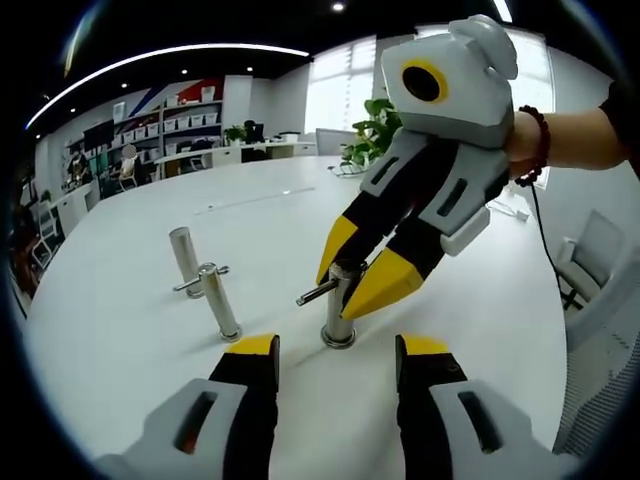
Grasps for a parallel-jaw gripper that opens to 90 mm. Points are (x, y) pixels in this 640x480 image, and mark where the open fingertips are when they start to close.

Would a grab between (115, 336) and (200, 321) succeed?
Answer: No

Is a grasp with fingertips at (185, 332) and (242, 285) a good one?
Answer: Yes

